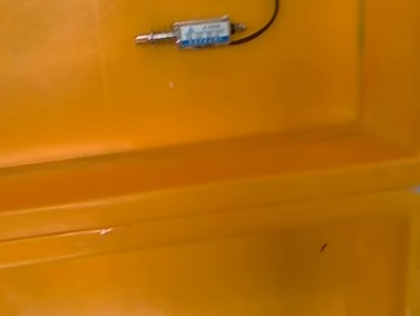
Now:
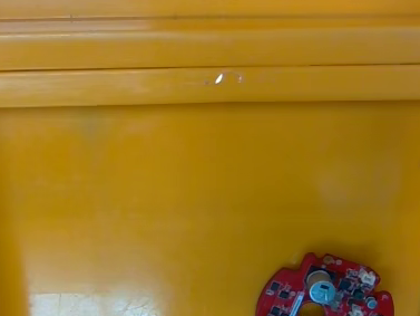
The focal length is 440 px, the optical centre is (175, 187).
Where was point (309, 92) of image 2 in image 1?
[181, 238]
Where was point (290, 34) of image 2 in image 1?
[156, 195]
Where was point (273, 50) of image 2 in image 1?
[144, 210]
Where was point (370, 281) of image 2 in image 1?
out of view
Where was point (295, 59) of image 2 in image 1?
[165, 214]
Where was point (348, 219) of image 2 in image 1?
[263, 305]
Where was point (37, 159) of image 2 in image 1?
out of view
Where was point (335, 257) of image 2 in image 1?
out of view
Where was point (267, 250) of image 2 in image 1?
out of view
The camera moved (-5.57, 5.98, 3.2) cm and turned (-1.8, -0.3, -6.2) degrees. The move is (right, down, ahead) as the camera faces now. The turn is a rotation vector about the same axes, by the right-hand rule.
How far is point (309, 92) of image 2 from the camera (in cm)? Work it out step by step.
Match in image 1: (181, 238)
Lens distortion: small
Without the rotation = (181, 238) rotated by (1.8, 0.3, 6.2) degrees = (178, 225)
Disparity in y = 225 - 92 = 133 px
Pixels from centre = 225 - 187 = 38 px
Depth = (focal length * move down - pixels from centre * move ahead) / disparity = (440 * 5.98 - 38 * 3.2) / 133 = (2631.2 - 121.6) / 133 = 2509.6 / 133 = 18.9 cm
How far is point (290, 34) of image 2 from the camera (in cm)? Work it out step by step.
Match in image 1: (156, 195)
Lens distortion: small
Without the rotation = (156, 195) rotated by (1.8, 0.3, 6.2) degrees = (158, 179)
Disparity in y = 179 - 34 = 145 px
Pixels from centre = 179 - 187 = -8 px
Depth = (focal length * move down - pixels from centre * move ahead) / disparity = (440 * 5.98 - (-8) * 3.2) / 145 = (2631.2 - (-25.6)) / 145 = 2656.8 / 145 = 18.3 cm
